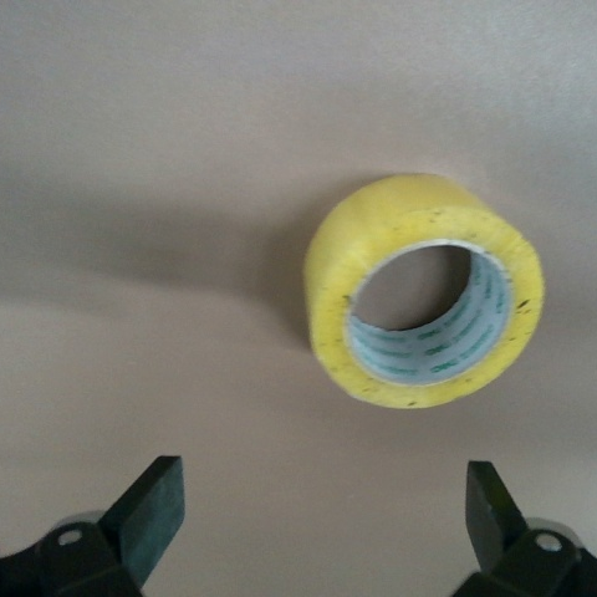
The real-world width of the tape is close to 12 centimeters.
